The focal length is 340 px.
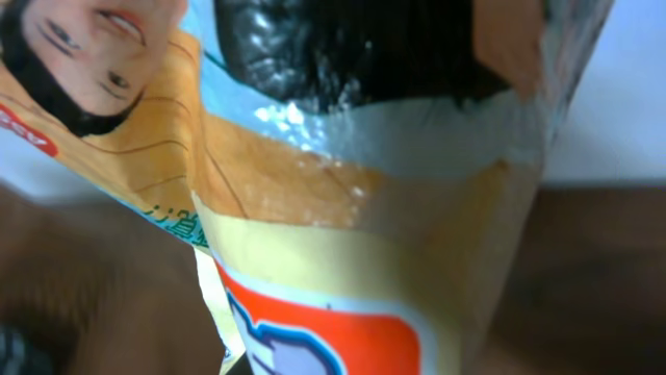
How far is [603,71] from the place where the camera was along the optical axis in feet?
0.74

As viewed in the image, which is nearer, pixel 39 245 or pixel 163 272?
pixel 163 272

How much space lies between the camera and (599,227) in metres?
0.28

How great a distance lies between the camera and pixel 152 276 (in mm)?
445

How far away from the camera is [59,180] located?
665 mm

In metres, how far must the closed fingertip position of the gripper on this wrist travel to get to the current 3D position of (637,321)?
0.27

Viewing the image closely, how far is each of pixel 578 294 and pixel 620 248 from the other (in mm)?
54

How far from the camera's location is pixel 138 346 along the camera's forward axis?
0.38 metres

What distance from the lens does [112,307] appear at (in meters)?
0.44

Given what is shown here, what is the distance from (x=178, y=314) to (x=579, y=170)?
0.44m

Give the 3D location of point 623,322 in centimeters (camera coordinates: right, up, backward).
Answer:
(21.0, -9.7, -23.9)

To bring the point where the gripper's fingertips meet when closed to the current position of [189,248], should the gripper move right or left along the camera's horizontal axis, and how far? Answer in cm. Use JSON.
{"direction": "left", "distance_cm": 18.9}

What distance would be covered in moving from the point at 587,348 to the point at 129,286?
1.636 feet

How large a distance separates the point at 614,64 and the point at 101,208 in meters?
0.72

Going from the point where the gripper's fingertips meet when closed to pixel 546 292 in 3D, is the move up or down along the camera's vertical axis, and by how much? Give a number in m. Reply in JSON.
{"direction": "down", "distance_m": 0.050}

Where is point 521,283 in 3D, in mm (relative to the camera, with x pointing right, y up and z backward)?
(159, -81, -278)

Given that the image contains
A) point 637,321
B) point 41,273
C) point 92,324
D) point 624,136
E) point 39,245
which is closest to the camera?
point 637,321

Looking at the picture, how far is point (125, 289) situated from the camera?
450 millimetres

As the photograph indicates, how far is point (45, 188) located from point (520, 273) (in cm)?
87.4

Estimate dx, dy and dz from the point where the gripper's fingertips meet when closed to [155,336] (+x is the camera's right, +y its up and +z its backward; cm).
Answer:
(-19.9, -13.7, -28.8)

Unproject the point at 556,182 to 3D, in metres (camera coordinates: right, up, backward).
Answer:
(0.215, 0.003, -0.319)

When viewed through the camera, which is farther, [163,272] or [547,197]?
[163,272]

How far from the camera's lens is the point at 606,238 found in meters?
0.28

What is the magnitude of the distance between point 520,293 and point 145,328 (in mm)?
402

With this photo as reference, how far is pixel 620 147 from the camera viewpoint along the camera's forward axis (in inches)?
10.58

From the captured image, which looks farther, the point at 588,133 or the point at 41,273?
the point at 41,273

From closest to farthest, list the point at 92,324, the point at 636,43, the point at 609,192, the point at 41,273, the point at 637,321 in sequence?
the point at 636,43
the point at 637,321
the point at 609,192
the point at 92,324
the point at 41,273
